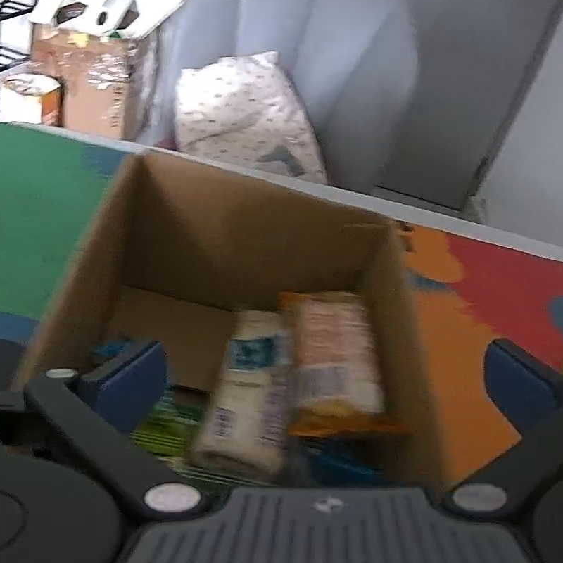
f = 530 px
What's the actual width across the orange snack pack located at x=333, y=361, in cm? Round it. 4 cm wide.
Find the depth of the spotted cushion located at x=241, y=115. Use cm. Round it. Estimated at 90 cm.
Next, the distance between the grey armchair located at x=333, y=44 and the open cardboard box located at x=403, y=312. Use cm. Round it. Approximately 83 cm.
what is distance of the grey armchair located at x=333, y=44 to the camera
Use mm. Around 983 mm.
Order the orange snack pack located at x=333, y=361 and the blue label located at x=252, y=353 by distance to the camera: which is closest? The orange snack pack sits closer.
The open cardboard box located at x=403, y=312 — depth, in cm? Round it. I'd estimate 25 cm.
